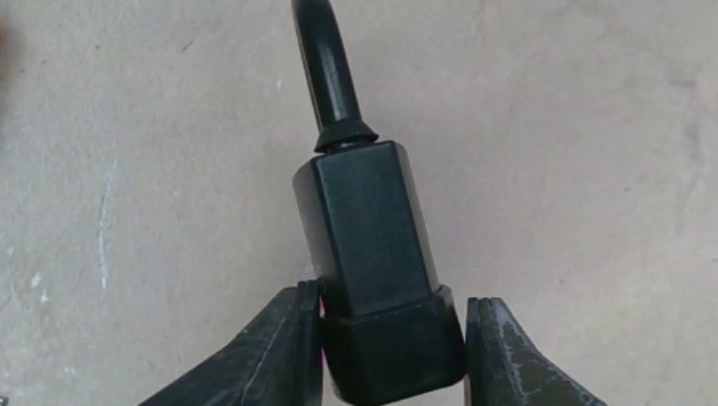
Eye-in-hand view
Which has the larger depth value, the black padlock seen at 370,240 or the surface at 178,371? The surface at 178,371.
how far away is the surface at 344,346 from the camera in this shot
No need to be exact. 11 centimetres.
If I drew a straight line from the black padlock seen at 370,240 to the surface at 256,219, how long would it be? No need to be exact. 9 centimetres.
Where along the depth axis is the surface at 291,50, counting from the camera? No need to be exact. 22 centimetres.
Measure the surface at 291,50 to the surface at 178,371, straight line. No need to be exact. 10 centimetres.
